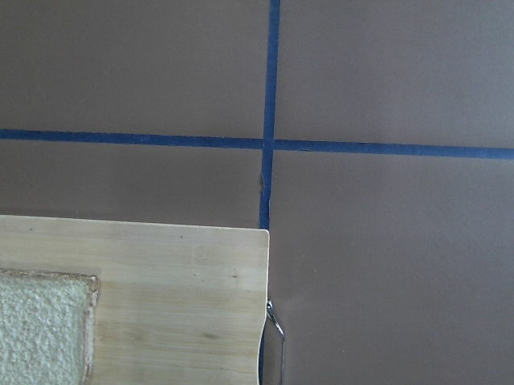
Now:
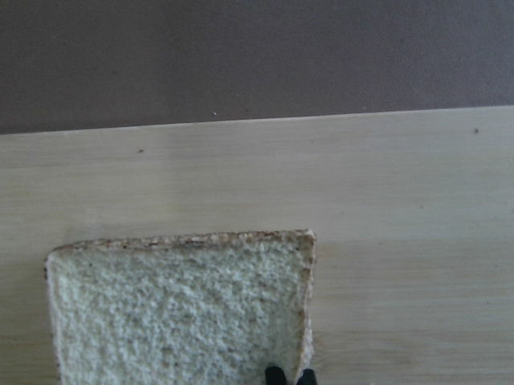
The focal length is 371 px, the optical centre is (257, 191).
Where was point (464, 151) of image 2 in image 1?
[175, 245]
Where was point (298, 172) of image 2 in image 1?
[101, 248]
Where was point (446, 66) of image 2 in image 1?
[182, 202]
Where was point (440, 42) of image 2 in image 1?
[181, 190]
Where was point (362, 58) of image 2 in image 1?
[144, 193]
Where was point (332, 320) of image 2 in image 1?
[108, 316]
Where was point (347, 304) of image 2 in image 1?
[116, 310]
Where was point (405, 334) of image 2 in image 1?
[140, 326]
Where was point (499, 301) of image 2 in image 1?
[183, 314]
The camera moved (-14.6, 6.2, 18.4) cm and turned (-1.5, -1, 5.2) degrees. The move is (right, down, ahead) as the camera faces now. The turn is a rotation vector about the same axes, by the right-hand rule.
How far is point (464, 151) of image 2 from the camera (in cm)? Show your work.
In image 1: (175, 245)
Lens distortion: small
With the camera's turn undone = (175, 245) rotated by (1.5, 1, -5.2) degrees = (187, 242)
Parallax in x = 187 - 464 = -277 px
Pixels from centre = 187 - 257 = -70 px
Depth = (focal length · move right - pixels from centre · move ahead) / parallax = (371 · (-14.6) - (-70) · 18.4) / (-277) = (-5416.6 - (-1288)) / (-277) = -4128.6 / (-277) = 14.9 cm
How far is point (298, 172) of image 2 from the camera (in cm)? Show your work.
In image 1: (101, 248)
Lens distortion: small
With the camera's turn undone = (101, 248) rotated by (1.5, 1, -5.2) degrees = (114, 251)
Parallax in x = 114 - 298 = -184 px
Pixels from centre = 114 - 257 = -143 px
Depth = (focal length · move right - pixels from centre · move ahead) / parallax = (371 · (-14.6) - (-143) · 18.4) / (-184) = (-5416.6 - (-2631.2)) / (-184) = -2785.4 / (-184) = 15.1 cm
